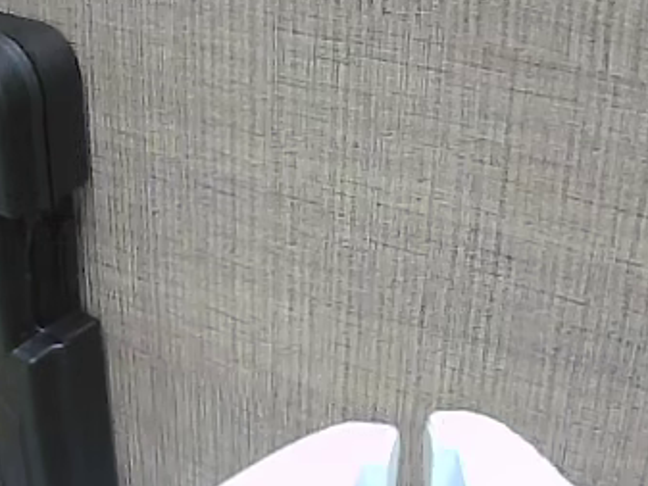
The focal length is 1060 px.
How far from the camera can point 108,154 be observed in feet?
0.579

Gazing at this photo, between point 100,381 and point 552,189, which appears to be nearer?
point 552,189

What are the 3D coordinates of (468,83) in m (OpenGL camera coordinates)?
(0.020, 0.022, -0.142)

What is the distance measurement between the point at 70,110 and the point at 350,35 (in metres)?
0.053

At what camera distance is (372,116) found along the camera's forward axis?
15.1 cm

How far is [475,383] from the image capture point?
0.158 m

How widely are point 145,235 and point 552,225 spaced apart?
0.072 meters

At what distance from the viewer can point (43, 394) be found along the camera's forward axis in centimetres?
18.5

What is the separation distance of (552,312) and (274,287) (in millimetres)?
47

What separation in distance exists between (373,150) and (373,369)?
3.6cm

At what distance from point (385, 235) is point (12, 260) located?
65 millimetres

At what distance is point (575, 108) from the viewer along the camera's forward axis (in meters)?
0.136

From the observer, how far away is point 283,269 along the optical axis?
169 mm

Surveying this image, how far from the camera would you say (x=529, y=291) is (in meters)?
0.149

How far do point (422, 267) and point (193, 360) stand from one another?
0.051 meters

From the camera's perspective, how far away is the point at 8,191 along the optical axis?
16.7cm

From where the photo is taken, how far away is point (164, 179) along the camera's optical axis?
173 millimetres

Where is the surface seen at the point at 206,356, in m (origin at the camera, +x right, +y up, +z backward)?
(-0.020, -0.020, -0.184)

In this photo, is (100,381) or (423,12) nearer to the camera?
(423,12)

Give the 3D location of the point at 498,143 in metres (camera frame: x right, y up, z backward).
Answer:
(0.024, 0.014, -0.143)
